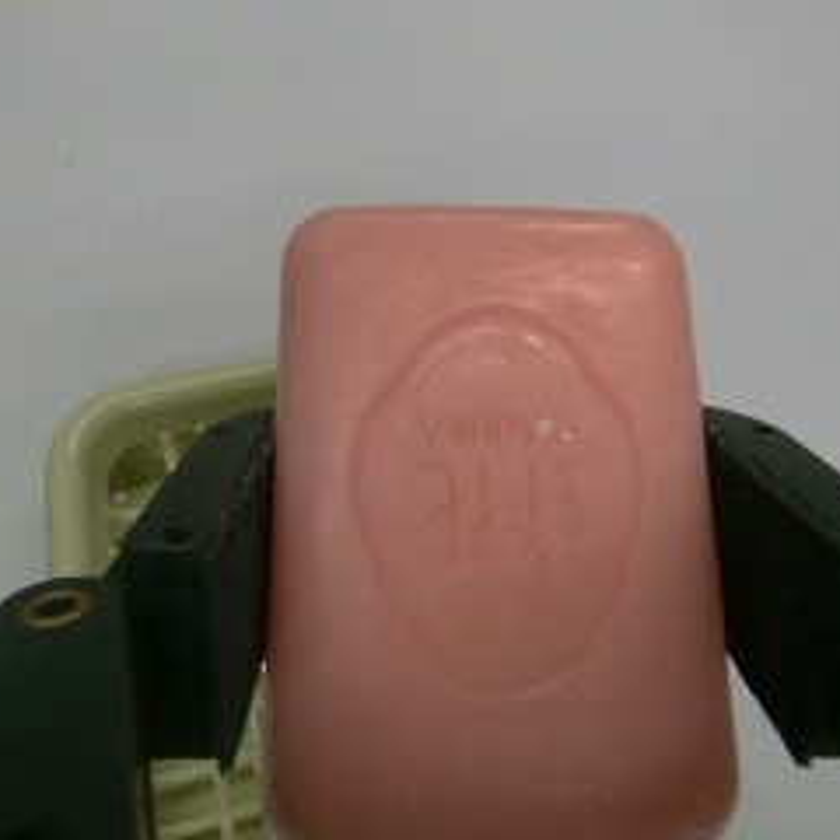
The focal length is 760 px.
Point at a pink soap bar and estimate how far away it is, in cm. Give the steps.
Location: (498, 666)
Endpoints: (274, 523), (708, 523)
Size in pixels = 708 − 274 = 434 px
Physical size ≈ 4.8 cm
Depth = focal length × physical size ÷ size in pixels = 760 × 4.8 ÷ 434 = 8.4 cm
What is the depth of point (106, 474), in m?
0.177
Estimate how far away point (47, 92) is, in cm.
26.2
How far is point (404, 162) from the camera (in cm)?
25.4
